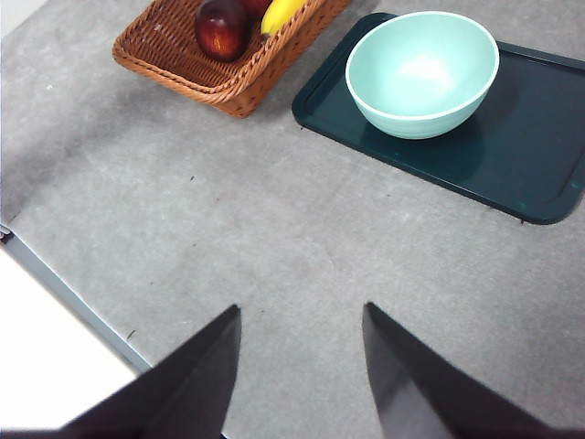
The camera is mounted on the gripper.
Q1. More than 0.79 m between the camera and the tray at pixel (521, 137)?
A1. No.

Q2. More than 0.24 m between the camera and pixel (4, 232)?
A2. Yes.

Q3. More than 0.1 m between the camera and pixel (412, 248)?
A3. Yes.

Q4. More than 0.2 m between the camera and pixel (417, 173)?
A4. Yes.

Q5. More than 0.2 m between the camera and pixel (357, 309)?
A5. Yes.

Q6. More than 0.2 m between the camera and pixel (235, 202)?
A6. Yes.

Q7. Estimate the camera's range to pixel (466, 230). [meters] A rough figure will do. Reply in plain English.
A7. Around 0.32 m.

